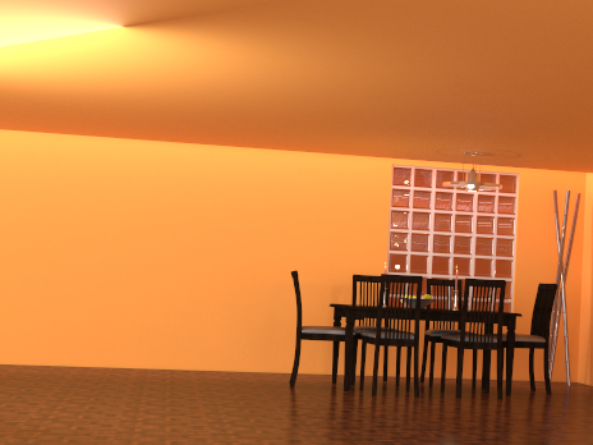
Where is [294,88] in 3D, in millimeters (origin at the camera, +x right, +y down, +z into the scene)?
(-6, -692, 5925)

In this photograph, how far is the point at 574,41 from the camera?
14.4 ft

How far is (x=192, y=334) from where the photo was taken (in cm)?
895

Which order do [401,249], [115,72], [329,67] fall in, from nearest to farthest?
[329,67], [115,72], [401,249]

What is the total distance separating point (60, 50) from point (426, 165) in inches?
175

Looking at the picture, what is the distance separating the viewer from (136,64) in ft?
18.2

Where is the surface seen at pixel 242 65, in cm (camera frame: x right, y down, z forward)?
(-25, -73, 539)

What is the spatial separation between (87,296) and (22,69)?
3.27 meters

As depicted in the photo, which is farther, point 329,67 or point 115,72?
point 115,72

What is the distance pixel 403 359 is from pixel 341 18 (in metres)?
5.21

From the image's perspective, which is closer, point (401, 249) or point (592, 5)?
point (592, 5)

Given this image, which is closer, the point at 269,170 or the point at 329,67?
the point at 329,67

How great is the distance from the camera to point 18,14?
4.64m

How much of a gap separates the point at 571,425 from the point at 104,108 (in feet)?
11.0

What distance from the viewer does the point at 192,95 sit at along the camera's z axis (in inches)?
250

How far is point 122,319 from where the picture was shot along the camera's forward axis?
8902 millimetres

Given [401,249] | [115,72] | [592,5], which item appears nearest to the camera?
[592,5]

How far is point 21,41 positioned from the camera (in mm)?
5181

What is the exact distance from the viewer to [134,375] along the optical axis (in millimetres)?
8272

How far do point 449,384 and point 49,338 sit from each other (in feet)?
10.0

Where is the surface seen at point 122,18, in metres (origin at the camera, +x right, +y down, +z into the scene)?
(-0.68, -0.80, 4.58)

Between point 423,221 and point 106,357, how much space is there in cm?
271

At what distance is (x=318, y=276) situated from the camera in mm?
9082
